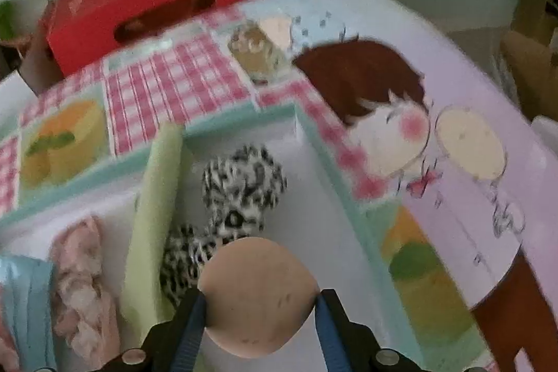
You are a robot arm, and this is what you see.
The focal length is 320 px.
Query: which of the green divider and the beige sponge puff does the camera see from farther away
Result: green divider
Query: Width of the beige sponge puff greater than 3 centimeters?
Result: yes
